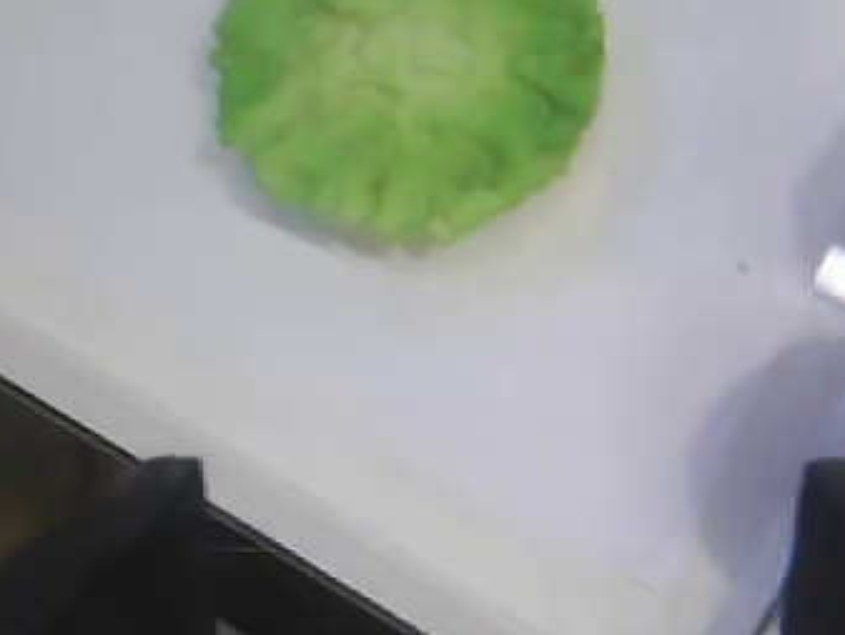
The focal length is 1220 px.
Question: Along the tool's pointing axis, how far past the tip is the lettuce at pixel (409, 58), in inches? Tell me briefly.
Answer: About 10 in along the axis.

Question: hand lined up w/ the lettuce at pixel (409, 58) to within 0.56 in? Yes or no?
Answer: No

